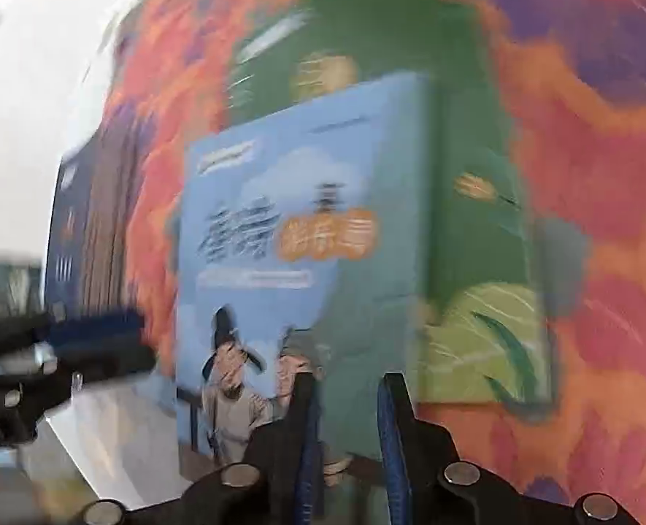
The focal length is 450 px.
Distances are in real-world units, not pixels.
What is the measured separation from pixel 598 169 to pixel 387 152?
94 millimetres

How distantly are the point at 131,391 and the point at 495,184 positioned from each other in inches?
14.22

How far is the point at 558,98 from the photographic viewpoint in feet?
0.462

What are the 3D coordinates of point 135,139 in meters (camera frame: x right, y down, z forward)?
(-0.191, -0.125, 0.416)

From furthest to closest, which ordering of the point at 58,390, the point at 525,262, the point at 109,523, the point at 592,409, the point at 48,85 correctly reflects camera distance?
the point at 48,85
the point at 58,390
the point at 525,262
the point at 592,409
the point at 109,523

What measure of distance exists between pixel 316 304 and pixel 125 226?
0.273 metres

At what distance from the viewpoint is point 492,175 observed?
0.525 ft

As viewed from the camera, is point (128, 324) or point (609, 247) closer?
point (609, 247)

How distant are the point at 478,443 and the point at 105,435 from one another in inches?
16.90

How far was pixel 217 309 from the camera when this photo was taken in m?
0.275

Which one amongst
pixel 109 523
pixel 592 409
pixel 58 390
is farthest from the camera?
pixel 58 390

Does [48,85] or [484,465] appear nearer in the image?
[484,465]

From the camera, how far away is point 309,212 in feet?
0.744

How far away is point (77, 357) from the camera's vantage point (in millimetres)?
199

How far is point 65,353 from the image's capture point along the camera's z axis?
19.6 cm

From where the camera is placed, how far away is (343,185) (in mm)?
213

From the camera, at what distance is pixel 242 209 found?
26.7 centimetres

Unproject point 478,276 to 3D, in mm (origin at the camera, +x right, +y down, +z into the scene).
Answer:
(58, 5, 162)

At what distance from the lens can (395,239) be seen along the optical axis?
0.621ft

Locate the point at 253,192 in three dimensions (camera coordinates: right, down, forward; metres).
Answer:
(-0.041, -0.041, 0.262)

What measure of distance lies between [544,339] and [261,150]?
0.191m

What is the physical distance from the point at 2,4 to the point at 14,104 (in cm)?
46.2

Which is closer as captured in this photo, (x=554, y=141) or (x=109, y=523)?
(x=109, y=523)
